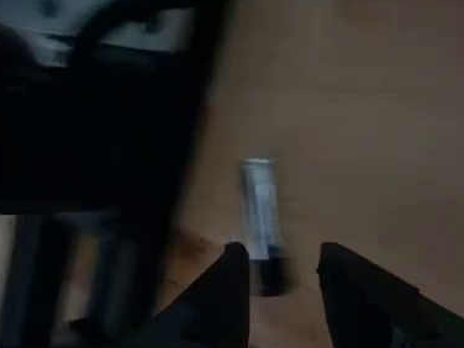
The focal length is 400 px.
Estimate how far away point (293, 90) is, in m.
0.127
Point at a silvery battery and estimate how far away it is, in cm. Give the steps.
Pixel: (262, 227)
Edge pixels: (257, 160), (268, 295)
Size in pixels = √((268 − 257)² + (295 − 160)²) = 135 px
Real size ≈ 4.5 cm
Depth = focal length × real size ÷ size in pixels = 400 × 4.5 ÷ 135 = 13.3 cm
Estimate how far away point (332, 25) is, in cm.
12.0
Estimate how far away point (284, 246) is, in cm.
12.9
